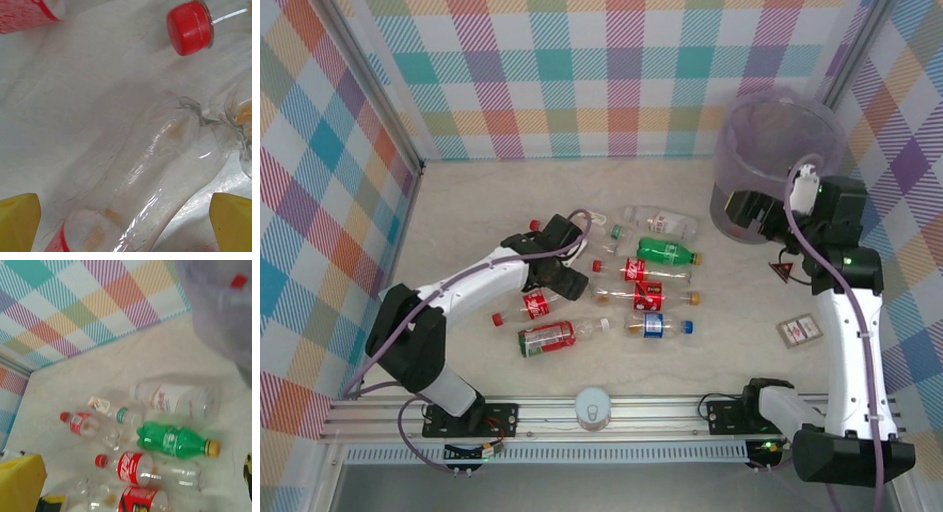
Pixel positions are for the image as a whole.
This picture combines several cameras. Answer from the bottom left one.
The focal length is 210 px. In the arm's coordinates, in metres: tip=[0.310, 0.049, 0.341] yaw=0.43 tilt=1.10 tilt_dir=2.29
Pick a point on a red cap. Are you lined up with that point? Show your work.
Red cap: pixel (237, 281)
Where the gripper would land, going straight down: (241, 501)
Offset right in the image ≈ 0.090 m
Offset up in the image ≈ 0.294 m
Image right, in the arm's axes = (cos(yaw), sin(yaw)) = (cos(0.43), sin(0.43)) = (0.909, 0.417)
Image up, in the arm's axes = (-sin(yaw), cos(yaw)) = (-0.417, 0.909)
Move = offset right × image right + offset up × image up = 0.090 × (0.909, 0.417) + 0.294 × (-0.417, 0.909) = (-0.041, 0.305) m
Target = tip + move = (0.310, 0.049) + (-0.041, 0.305) = (0.269, 0.354) m
Length of the move = √((-0.041)² + 0.305²) = 0.308 m
Lined up (within 0.02 m)? 0.308 ≥ 0.02, so no
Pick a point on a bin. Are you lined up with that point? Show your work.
Bin: pixel (248, 323)
Where the gripper would land, going straight down: (241, 501)
Offset right in the image ≈ 0.068 m
Offset up in the image ≈ 0.117 m
Image right, in the arm's axes = (cos(yaw), sin(yaw)) = (cos(0.43), sin(0.43)) = (0.909, 0.417)
Image up, in the arm's axes = (-sin(yaw), cos(yaw)) = (-0.417, 0.909)
Move = offset right × image right + offset up × image up = 0.068 × (0.909, 0.417) + 0.117 × (-0.417, 0.909) = (0.013, 0.135) m
Target = tip + move = (0.310, 0.049) + (0.013, 0.135) = (0.323, 0.184) m
Length of the move = √(0.013² + 0.135²) = 0.136 m
Lined up (within 0.02 m)? 0.136 ≥ 0.02, so no
